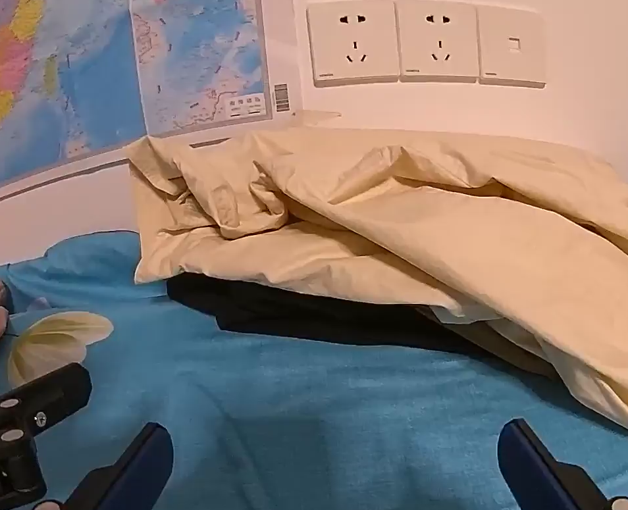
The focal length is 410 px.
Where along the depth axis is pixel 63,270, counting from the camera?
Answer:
~16.4 inches.
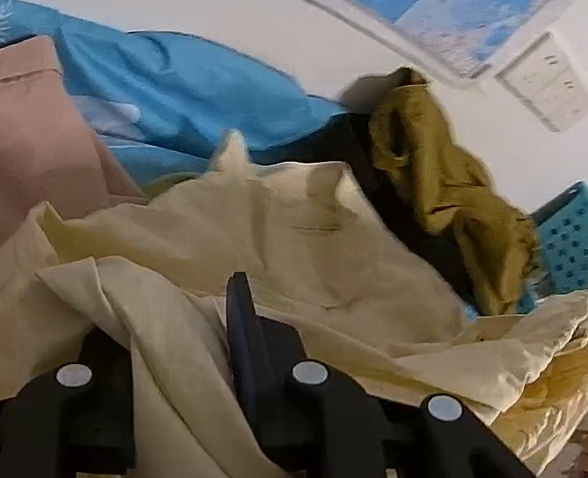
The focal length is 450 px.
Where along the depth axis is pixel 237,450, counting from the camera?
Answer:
~3.0 inches.
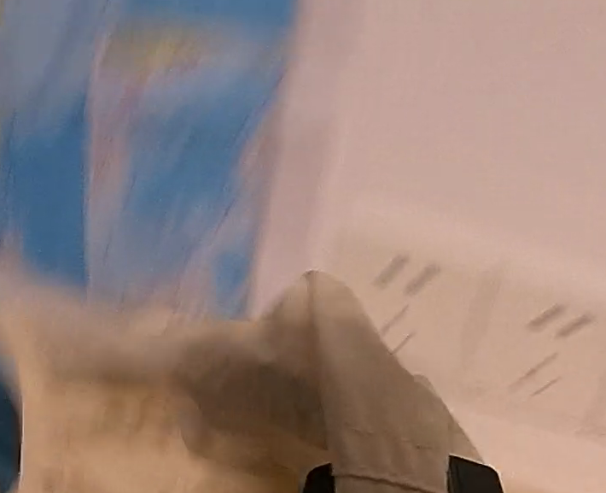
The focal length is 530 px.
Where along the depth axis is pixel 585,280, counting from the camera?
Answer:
~10.5 inches.
